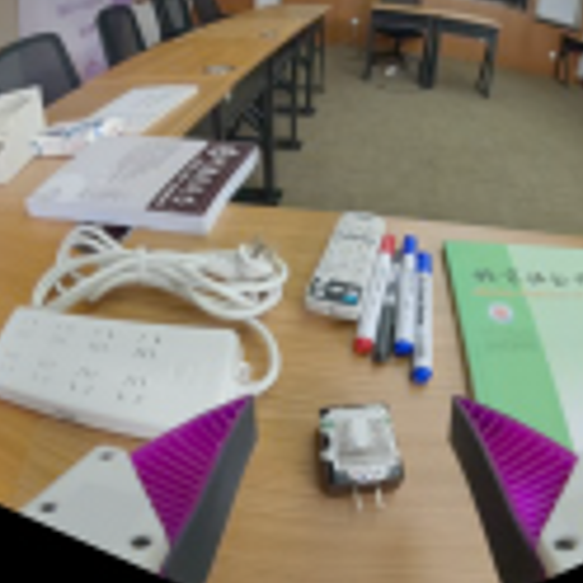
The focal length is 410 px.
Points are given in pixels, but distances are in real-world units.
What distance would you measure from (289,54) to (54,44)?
1.118m

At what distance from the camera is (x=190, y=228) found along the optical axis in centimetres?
43.3

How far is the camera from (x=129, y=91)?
0.859 m

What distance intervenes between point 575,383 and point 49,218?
61.0 cm

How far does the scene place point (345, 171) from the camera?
2.101 m

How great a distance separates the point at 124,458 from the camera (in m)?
0.103

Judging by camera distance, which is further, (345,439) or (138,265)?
(138,265)

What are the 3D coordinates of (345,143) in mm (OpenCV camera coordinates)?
(312, -893, 2364)

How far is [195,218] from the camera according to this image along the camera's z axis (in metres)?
0.423

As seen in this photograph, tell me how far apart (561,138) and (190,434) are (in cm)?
353.0

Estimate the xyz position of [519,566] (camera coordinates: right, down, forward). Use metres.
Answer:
(0.047, 0.065, 0.065)

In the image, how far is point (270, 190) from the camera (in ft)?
6.035

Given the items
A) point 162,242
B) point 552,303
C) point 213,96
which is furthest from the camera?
point 213,96

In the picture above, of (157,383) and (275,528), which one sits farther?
(157,383)

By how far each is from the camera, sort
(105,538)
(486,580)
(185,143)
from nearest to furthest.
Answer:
(105,538)
(486,580)
(185,143)

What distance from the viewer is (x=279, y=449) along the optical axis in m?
0.263

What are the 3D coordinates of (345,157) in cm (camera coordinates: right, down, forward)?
(29.5, -75.7, 223.3)

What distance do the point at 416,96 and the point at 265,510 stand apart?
3540mm

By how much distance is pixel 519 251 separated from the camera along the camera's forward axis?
0.390 meters

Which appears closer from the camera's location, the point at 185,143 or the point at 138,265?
the point at 138,265

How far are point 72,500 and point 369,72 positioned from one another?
3.992 m

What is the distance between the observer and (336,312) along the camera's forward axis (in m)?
0.329

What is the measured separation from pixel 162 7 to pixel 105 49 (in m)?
0.811
